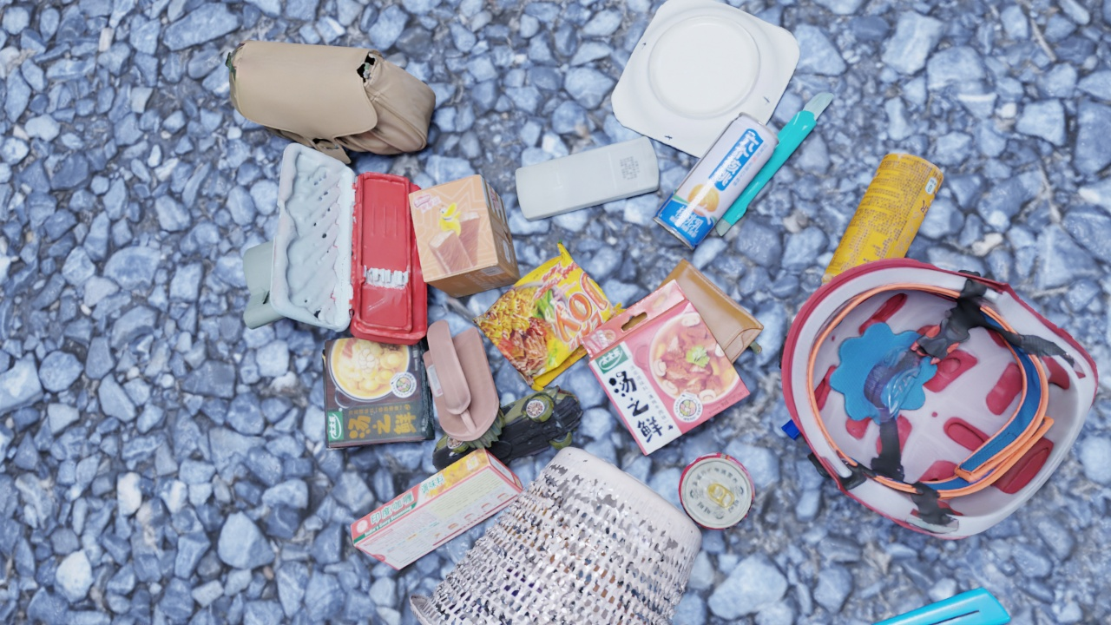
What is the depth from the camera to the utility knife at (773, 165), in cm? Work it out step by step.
Edge pixels: (827, 92), (715, 231)
Real span across the line of sight ≈ 17.9 cm
Span in pixels = √((827 - 715)² + (231 - 92)²) = 179 px
Focal length ≈ 800 px
Distance from the camera = focal length × real span / span in pixels = 800 × 17.9 / 179 = 80.0 cm
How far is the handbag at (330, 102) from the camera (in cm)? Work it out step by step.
Edge pixels: (229, 89), (435, 105)
Real span across the line of sight ≈ 21.7 cm
Span in pixels = √((435 - 229)² + (105 - 89)²) = 207 px
Distance from the camera = focal length × real span / span in pixels = 800 × 21.7 / 207 = 83.9 cm
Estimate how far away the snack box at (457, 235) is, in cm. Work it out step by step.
Edge pixels: (448, 182), (476, 293)
Real span across the line of sight ≈ 11.8 cm
Span in pixels = √((476 - 448)² + (293 - 182)²) = 114 px
Distance from the camera = focal length × real span / span in pixels = 800 × 11.8 / 114 = 82.8 cm
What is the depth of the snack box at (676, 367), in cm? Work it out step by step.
Edge pixels: (626, 309), (697, 425)
Real span across the line of sight ≈ 12.8 cm
Span in pixels = √((697 - 626)² + (425 - 309)²) = 136 px
Distance from the camera = focal length × real span / span in pixels = 800 × 12.8 / 136 = 75.3 cm
